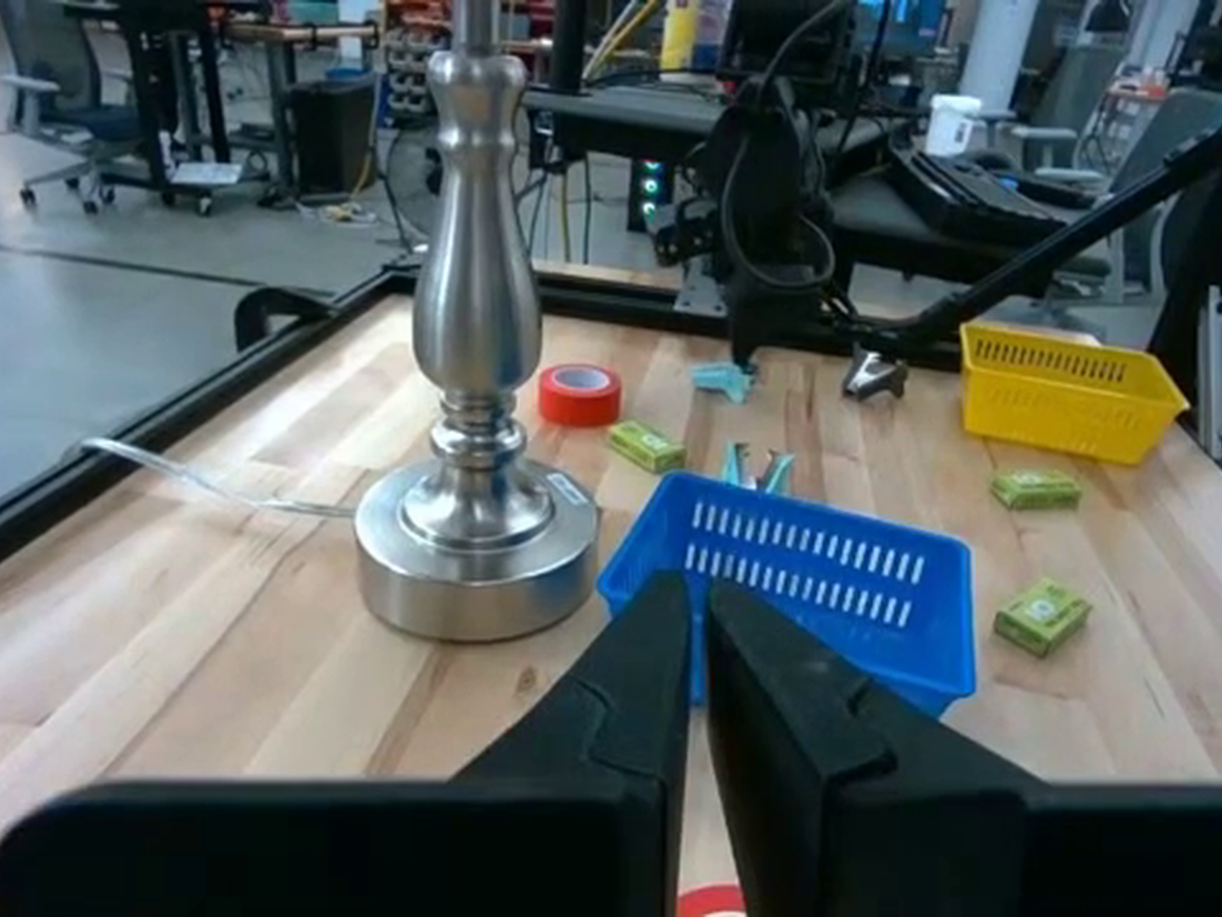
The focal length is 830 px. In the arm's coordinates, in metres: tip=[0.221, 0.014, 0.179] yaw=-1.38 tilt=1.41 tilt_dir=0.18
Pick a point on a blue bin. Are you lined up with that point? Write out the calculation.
Blue bin: at (864, 576)
Going straight down, the gripper lands: below the image
Gap right in the image ~ 0.126 m
Gap up in the image ~ 0.251 m
Image right, in the arm's axes = (cos(yaw), sin(yaw)) = (cos(-1.38), sin(-1.38)) = (0.190, -0.982)
Image up, in the arm's axes = (-sin(yaw), cos(yaw)) = (0.982, 0.190)
Move = gap right * image right + gap up * image up = 0.126 * (0.190, -0.982) + 0.251 * (0.982, 0.190) = (0.270, -0.076) m
Target = tip + move = (0.221, 0.014) + (0.270, -0.076) = (0.491, -0.062) m
Distance to move = sqrt(0.270**2 + (-0.076)**2) = 0.280 m
Lined up (within 0.02 m)? 0.280 >= 0.02, so no
